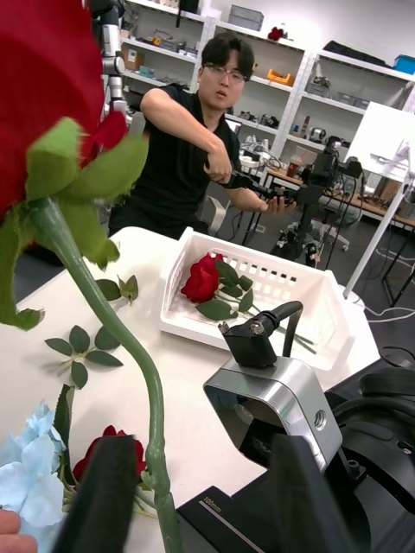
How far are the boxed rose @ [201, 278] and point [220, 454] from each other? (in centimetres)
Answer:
34 centimetres.
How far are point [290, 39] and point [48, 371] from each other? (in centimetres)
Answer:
448 centimetres.
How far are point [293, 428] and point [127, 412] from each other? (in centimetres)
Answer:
42 centimetres.
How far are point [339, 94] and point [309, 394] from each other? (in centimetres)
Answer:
459 centimetres.
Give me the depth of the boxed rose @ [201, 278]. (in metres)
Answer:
0.70 metres.
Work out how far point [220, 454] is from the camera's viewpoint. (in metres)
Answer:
0.46 metres.
